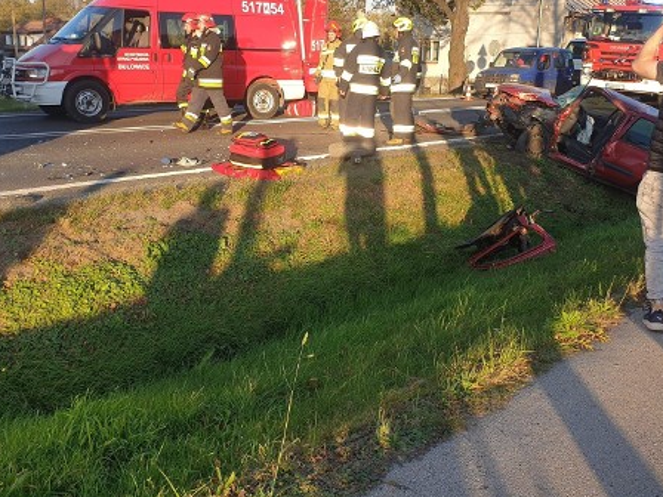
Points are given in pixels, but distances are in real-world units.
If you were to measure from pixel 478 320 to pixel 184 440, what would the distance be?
2.35 meters

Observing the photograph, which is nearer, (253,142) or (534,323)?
(534,323)

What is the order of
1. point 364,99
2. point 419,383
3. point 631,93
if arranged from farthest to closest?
point 631,93
point 364,99
point 419,383

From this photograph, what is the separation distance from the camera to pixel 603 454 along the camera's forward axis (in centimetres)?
308

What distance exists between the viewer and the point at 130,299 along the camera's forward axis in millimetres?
5686

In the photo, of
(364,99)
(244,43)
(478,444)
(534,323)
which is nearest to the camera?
(478,444)

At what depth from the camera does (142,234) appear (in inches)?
252

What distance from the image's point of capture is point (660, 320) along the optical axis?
4.50 metres

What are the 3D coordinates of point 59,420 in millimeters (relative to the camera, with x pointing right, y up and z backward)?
(-1335, -845, -3489)

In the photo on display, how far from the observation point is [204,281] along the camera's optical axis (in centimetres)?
626

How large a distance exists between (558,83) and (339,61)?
1408 centimetres

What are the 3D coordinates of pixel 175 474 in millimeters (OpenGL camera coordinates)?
(-635, -915, -2904)

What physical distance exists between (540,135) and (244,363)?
7.35 m

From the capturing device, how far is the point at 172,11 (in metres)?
12.5

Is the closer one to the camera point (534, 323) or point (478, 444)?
point (478, 444)

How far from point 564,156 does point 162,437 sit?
8.65 m

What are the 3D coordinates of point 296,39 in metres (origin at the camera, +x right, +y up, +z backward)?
(-0.69, 4.16, -13.75)

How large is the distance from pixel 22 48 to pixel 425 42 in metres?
54.7

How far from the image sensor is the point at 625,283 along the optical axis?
5528mm

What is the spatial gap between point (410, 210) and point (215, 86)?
394 cm

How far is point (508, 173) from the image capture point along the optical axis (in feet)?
33.4

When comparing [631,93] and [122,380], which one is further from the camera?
[631,93]

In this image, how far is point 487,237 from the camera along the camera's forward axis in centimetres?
776
